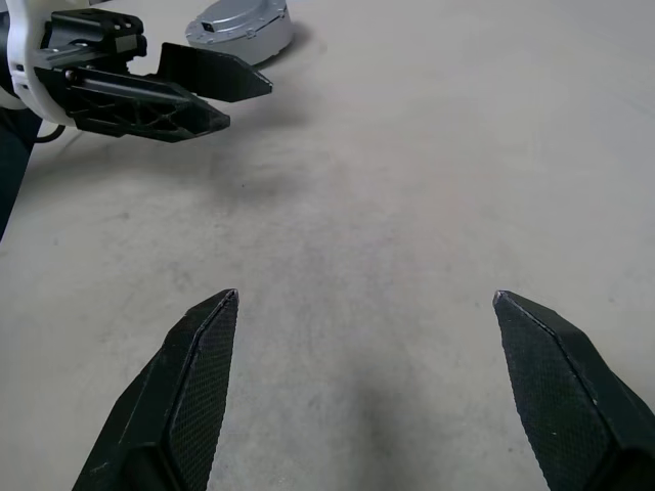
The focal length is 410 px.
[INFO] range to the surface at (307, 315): 17.7 centimeters
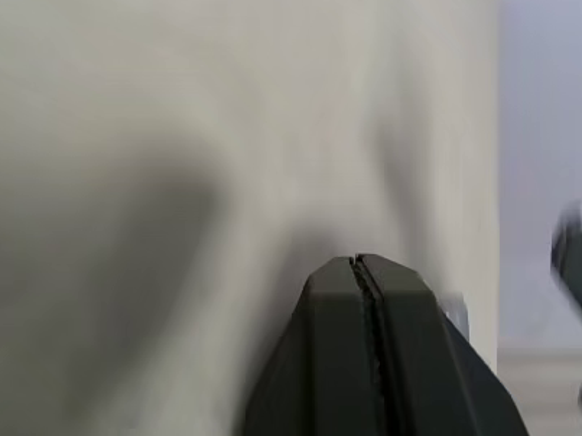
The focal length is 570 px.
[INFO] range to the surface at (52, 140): 7.0 centimeters
